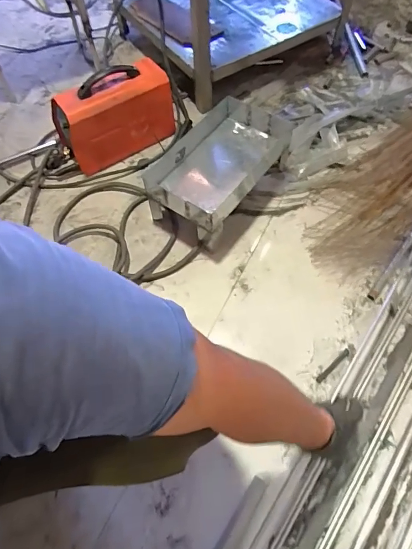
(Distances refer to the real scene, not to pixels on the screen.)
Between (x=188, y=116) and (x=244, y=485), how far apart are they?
1061 millimetres

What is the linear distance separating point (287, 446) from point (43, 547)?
1.551ft

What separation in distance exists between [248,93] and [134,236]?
2.302ft

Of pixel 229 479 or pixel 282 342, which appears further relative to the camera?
pixel 282 342

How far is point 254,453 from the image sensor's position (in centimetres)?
80.6

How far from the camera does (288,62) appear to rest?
136.4 cm

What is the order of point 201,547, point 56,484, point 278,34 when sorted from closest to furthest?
point 56,484 < point 201,547 < point 278,34

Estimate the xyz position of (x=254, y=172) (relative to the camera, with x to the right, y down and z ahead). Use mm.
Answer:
(127, -271, 1028)

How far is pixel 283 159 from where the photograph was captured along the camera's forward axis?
3.734 feet

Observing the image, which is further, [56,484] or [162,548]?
[162,548]

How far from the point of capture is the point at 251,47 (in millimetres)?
1232

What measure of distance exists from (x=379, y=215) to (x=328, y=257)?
0.16 meters

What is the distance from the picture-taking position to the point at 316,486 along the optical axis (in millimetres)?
786

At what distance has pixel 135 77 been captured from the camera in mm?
1056

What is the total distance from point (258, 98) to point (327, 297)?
2.413 feet

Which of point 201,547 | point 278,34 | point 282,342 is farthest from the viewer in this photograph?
point 278,34

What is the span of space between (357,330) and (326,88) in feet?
2.86

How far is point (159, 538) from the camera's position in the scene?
2.451ft

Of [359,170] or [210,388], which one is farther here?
[359,170]

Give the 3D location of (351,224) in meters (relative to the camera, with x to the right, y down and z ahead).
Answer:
(0.365, -0.130, 0.998)

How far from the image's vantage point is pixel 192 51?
4.077 ft

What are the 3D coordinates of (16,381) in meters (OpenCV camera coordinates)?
(-0.099, 0.055, 0.210)

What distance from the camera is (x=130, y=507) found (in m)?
0.77
